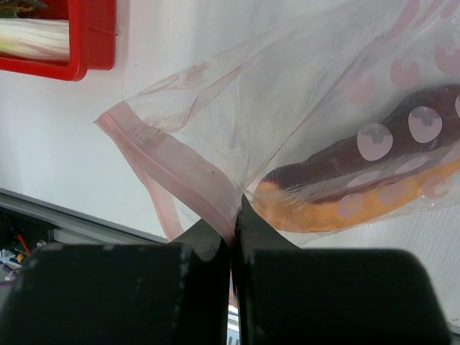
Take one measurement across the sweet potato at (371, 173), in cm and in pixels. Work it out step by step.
Actual size ≈ 9.8 cm
Edge pixels: (351, 136), (392, 210)
Size in the image = sqrt((392 - 351)^2 + (210 - 136)^2) = 85 px
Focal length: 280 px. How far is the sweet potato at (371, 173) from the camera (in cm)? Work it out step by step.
Distance = focal length * actual size / size in the image = 280 * 9.8 / 85 = 32.3 cm
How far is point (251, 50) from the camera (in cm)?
33.1
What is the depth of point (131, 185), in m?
0.401
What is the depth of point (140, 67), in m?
0.352
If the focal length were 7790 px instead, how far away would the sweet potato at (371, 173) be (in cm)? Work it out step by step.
Distance = focal length * actual size / size in the image = 7790 * 9.8 / 85 = 898.1 cm
